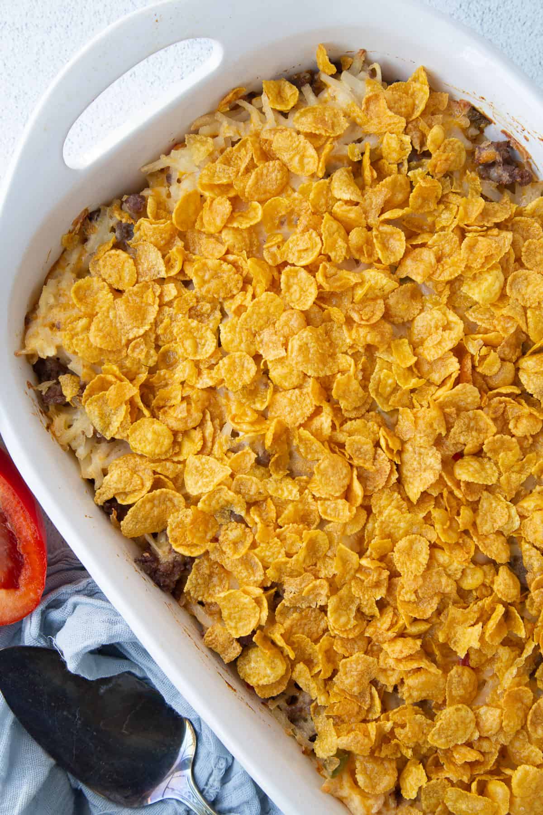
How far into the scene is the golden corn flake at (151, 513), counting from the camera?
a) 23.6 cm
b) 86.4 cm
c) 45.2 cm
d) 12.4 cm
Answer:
c
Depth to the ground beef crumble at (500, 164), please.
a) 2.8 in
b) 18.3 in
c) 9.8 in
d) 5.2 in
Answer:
b
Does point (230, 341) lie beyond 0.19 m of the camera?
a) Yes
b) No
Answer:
a
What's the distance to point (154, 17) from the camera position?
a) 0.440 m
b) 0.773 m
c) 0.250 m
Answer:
a
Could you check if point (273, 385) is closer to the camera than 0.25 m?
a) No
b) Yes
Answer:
a
